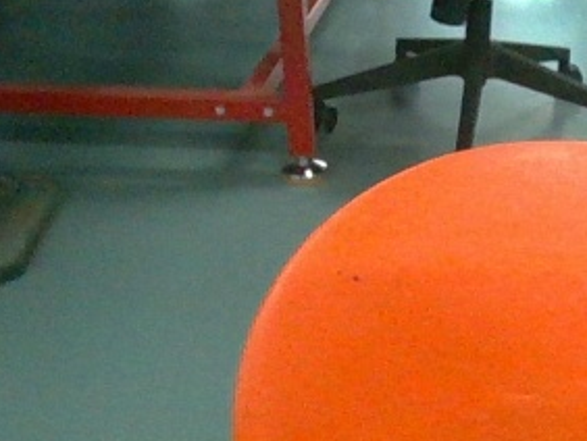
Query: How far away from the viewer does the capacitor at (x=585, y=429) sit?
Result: About 6 cm.
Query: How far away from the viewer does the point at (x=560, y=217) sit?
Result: About 6 cm.
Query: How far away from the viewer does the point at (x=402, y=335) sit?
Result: About 6 cm.
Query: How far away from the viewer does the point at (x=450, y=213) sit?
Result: About 6 cm.
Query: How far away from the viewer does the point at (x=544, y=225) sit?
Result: About 6 cm.
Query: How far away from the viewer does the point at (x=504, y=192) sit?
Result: About 6 cm.
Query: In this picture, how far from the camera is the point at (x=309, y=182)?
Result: About 150 cm.
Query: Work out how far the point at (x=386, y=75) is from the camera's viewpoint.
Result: About 162 cm.
